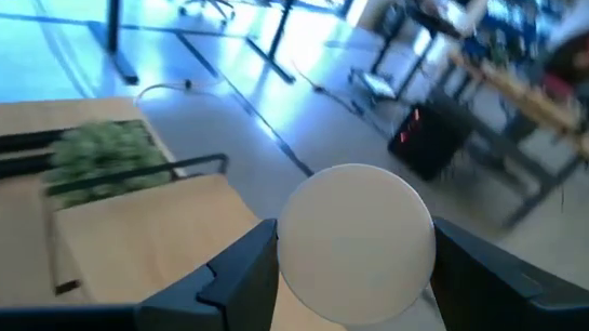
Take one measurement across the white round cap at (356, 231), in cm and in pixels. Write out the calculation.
True size ≈ 4.3 cm
Edges: (356, 164), (356, 323)
Size in pixels = 323 - 164 = 159 px
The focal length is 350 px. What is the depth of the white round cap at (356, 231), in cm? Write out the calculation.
Depth = focal length × true size / size in pixels = 350 × 4.3 / 159 = 9.5 cm
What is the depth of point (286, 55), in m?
3.498
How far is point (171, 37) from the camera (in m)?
2.857
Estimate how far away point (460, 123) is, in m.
2.649
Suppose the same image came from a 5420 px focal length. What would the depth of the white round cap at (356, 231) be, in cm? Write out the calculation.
Depth = focal length × true size / size in pixels = 5420 × 4.3 / 159 = 146.6 cm
